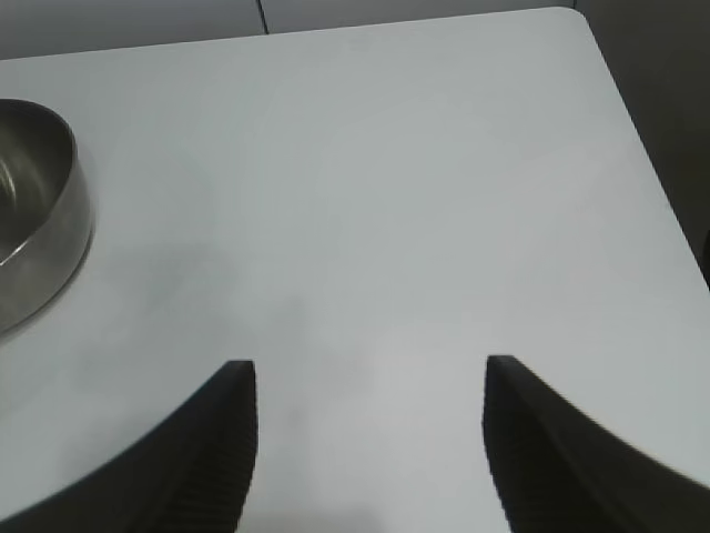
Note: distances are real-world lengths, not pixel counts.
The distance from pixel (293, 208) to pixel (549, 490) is 38.2cm.
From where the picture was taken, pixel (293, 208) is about 45.2cm away.
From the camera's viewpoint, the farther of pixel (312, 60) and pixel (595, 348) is pixel (312, 60).
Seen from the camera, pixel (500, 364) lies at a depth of 11.2cm.
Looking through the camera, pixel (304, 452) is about 32.1cm away.
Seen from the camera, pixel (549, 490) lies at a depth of 8.6cm.
